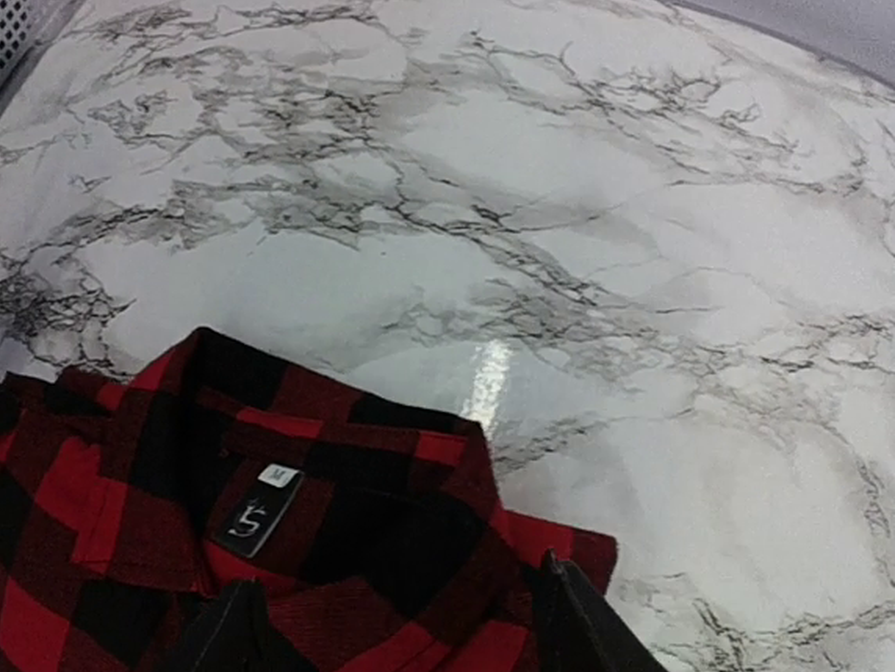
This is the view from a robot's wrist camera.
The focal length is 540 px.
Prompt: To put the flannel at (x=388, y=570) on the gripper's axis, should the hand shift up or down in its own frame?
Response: down

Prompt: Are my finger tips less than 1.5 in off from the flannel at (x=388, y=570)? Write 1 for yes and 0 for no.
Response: 0

